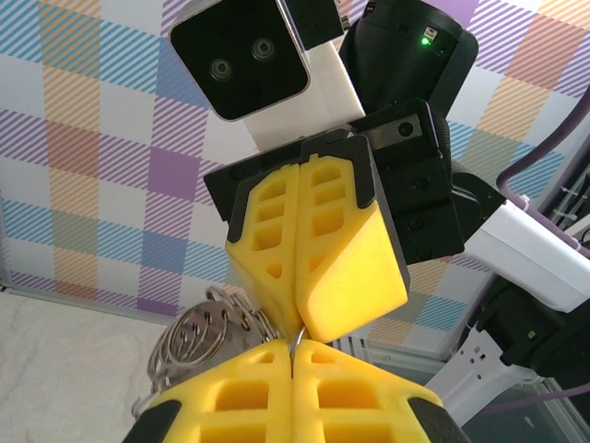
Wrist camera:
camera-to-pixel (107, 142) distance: 624 mm
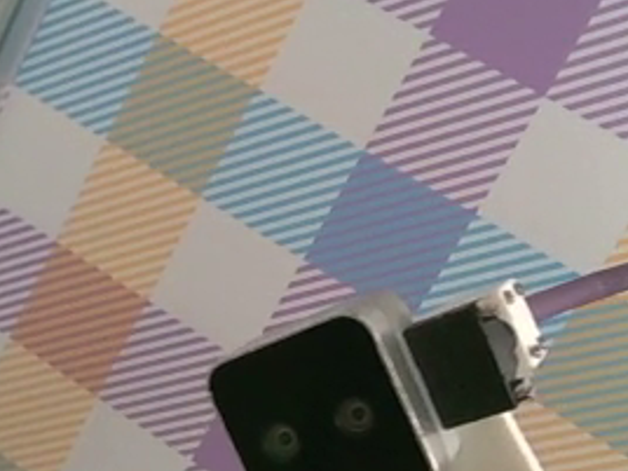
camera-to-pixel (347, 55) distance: 641 mm
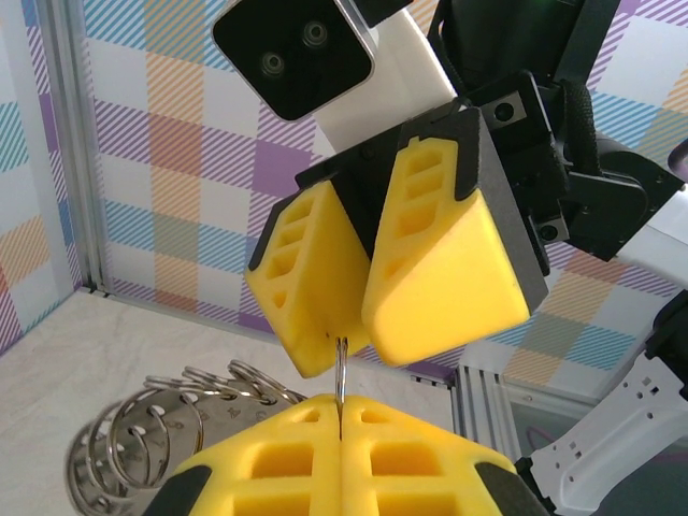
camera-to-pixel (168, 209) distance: 744 mm
